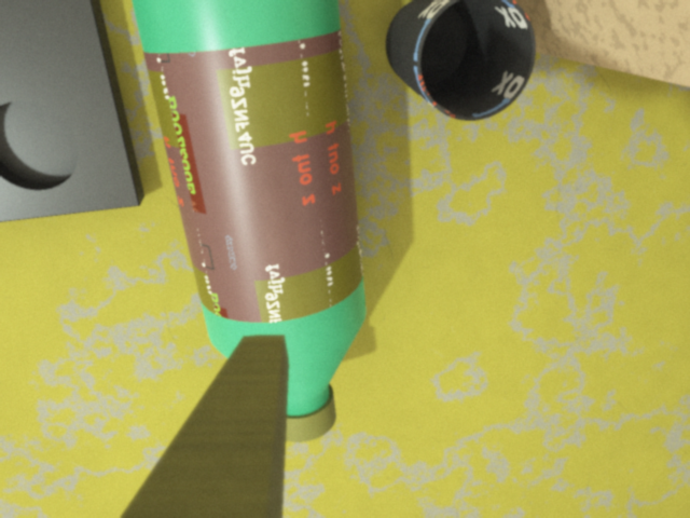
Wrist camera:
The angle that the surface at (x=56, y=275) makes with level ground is 0°.
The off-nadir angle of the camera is 26°.
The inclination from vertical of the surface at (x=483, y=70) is 3°.
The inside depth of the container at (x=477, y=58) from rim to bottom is 2.2 inches.
